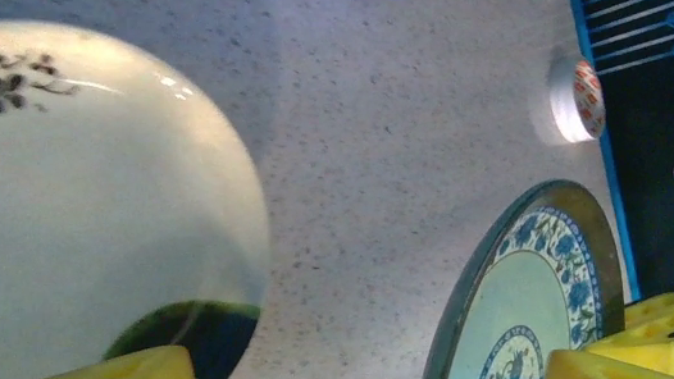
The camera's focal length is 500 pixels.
From the viewpoint of someone looking out from the camera, is the white floral dish at (x=78, y=206) on their right or left?
left
To find the patterned plate at (x=514, y=360) in a copy of this photo flipped top-to-bottom, should you look on the right or left?
right
Where should a text box go to avoid covering the patterned plate at (x=514, y=360), right or left?
left
